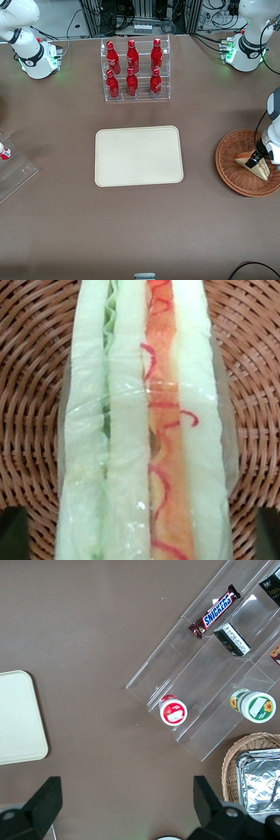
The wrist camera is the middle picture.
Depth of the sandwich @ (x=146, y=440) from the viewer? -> 5.3 in
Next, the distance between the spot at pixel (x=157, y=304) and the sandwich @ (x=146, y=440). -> 2.0 in
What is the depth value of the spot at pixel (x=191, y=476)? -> 5.2 in
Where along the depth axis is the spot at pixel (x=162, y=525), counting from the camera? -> 5.0 in
